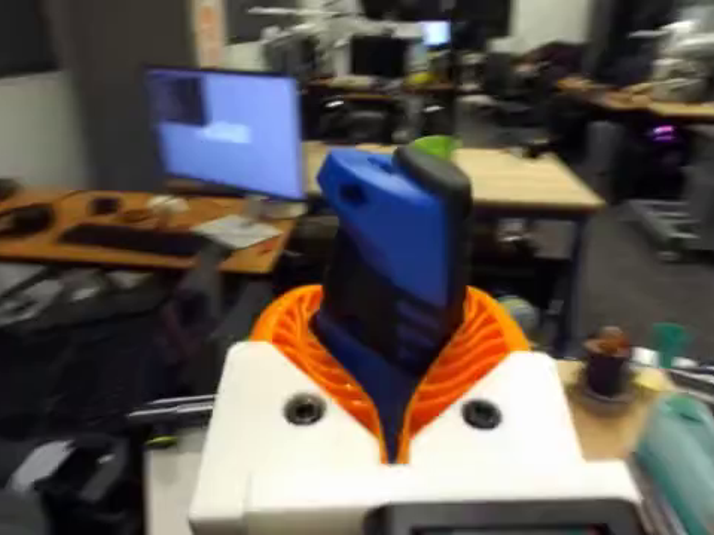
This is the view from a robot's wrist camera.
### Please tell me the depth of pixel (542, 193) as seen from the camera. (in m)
Approx. 2.506 meters

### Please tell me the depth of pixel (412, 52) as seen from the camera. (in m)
Approx. 5.535 meters

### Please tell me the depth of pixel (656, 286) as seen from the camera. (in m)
Approx. 3.635 meters

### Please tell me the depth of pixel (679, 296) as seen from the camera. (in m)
Approx. 3.507 meters

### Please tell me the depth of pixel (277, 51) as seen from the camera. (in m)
Approx. 4.628 meters

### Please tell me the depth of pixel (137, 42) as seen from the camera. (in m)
Approx. 2.899 meters

